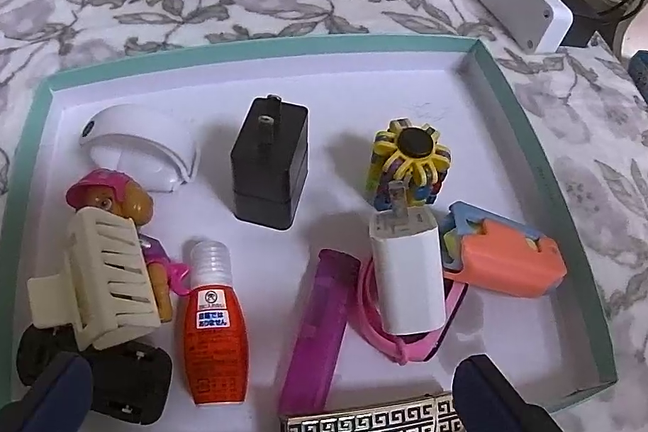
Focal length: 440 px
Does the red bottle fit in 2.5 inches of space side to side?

Yes.

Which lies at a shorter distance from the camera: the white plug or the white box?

The white plug.

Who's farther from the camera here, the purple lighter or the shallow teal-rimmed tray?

The shallow teal-rimmed tray.

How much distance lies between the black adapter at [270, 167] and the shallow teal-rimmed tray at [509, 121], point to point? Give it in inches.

6.5 inches.

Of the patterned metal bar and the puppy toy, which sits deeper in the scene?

The puppy toy.

